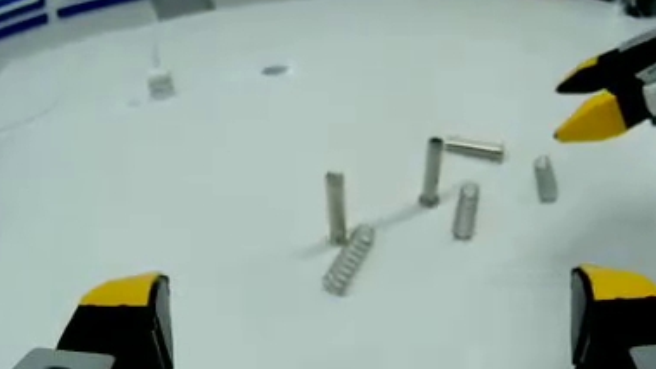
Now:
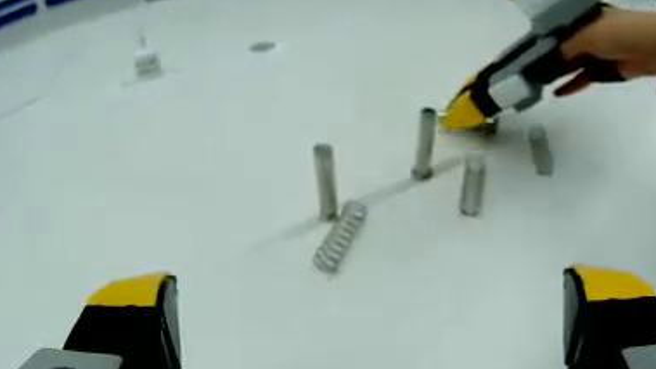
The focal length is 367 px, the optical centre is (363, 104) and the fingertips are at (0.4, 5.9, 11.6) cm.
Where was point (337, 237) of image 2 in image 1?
[346, 260]
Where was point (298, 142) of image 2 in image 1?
[308, 167]
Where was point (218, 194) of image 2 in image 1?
[229, 215]
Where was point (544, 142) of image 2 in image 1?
[549, 171]
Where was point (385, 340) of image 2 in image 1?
[389, 359]
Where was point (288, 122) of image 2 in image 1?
[298, 146]
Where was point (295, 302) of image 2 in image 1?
[302, 321]
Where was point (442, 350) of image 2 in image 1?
out of view
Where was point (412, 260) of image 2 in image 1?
[418, 284]
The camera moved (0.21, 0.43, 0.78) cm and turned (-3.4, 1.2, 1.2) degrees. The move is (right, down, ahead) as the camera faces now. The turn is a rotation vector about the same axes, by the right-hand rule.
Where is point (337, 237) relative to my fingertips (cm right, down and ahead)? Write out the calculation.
In image 1: (346, 260)
Lens distortion: small
Corrected for the turn = (346, 260) rotated by (3.4, -1.2, -1.2) degrees = (342, 235)
Parallax in x = 342 - 337 = 5 px, too small to triangulate
Depth: about 22.5 cm
Right of the camera: about -1.7 cm
Down from the camera: about 8.6 cm
Offset = (right, down, depth) - fingertips = (-1.7, 8.6, 22.5) - (0.4, 5.9, 11.6) = (-2.1, 2.7, 10.9) cm
Would the fingertips close on that exact spot? no
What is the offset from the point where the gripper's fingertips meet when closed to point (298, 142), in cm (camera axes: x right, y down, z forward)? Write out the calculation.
In image 1: (308, 167)
Lens distortion: small
Corrected for the turn = (308, 167) rotated by (3.4, -1.2, -1.2) degrees = (302, 146)
Parallax in x = 302 - 298 = 4 px, too small to triangulate
Depth: about 32.2 cm
Right of the camera: about -5.8 cm
Down from the camera: about 3.5 cm
Offset = (right, down, depth) - fingertips = (-5.8, 3.5, 32.2) - (0.4, 5.9, 11.6) = (-6.2, -2.4, 20.6) cm
Would the fingertips close on that exact spot? no
